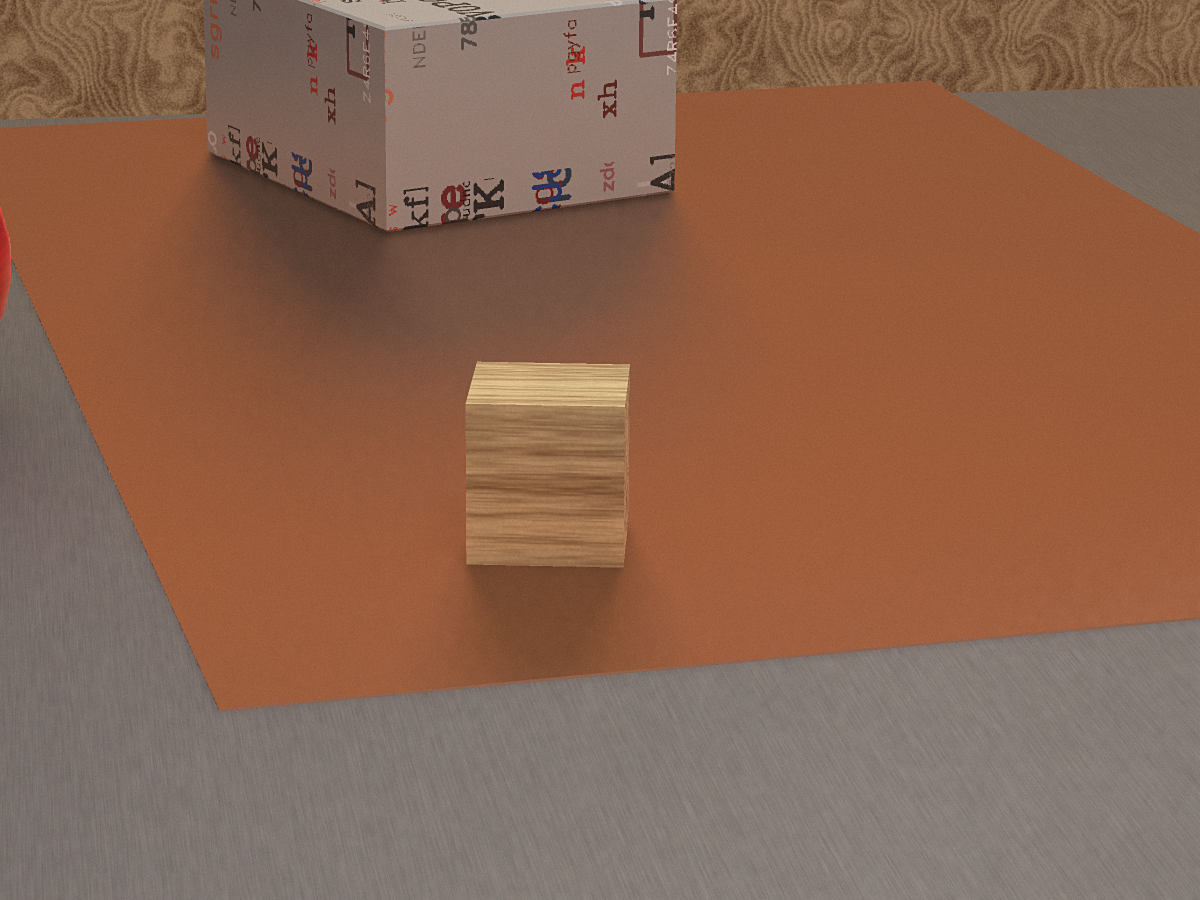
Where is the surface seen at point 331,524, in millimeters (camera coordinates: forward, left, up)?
(716, 54, -15)

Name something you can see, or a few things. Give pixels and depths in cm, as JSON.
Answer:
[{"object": "block", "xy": [547, 464], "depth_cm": 68.6}]

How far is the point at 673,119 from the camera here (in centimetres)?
98.3

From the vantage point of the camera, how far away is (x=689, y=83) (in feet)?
4.18

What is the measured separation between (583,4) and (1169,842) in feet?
1.45

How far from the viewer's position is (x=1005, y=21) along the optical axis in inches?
50.65

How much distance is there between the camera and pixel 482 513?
2.264 feet

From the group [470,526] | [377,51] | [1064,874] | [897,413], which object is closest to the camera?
[1064,874]

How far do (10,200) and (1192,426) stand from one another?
35.7cm

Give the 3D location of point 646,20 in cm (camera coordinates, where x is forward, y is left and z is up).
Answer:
(96.9, -1.3, 11.8)

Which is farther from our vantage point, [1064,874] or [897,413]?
[897,413]

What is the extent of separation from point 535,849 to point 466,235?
39.6 cm

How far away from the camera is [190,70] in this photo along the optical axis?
1.24m

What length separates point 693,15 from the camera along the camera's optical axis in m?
1.27

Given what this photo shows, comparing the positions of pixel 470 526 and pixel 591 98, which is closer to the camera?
pixel 470 526

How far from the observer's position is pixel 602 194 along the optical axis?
3.204 ft

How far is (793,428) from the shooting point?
2.559 feet

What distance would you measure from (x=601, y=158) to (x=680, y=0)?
0.994 feet
